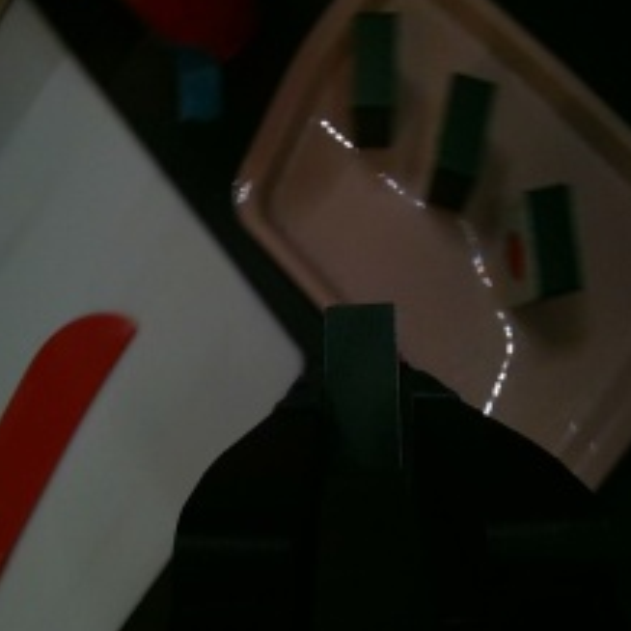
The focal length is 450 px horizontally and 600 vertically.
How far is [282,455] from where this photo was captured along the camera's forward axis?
92 mm

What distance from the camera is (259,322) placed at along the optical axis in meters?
0.24

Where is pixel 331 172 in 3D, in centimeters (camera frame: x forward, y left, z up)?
(24.8, -0.9, 5.8)

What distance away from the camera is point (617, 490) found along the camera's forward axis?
219 millimetres

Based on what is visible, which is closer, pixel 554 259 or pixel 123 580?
pixel 554 259

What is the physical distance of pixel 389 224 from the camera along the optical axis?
24.2cm

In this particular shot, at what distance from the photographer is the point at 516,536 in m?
0.07

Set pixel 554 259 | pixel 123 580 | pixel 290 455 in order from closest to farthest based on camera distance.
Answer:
pixel 290 455 → pixel 554 259 → pixel 123 580

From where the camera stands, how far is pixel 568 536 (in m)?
0.07

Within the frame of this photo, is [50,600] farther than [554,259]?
Yes

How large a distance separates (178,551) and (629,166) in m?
0.25

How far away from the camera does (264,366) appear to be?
243mm

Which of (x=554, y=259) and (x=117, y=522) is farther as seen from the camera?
(x=117, y=522)

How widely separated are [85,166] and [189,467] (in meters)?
0.14

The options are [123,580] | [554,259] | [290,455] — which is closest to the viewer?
[290,455]

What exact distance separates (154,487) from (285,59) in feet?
0.63

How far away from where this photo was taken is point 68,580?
247mm

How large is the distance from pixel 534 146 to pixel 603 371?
9.4cm

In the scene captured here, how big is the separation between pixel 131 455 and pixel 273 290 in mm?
104

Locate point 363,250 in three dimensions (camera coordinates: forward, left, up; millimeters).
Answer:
(243, -26, 26)

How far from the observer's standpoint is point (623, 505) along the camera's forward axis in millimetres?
219

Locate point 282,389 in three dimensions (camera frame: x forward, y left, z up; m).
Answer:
(0.241, 0.018, -0.030)

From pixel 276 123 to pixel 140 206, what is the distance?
8.5 centimetres
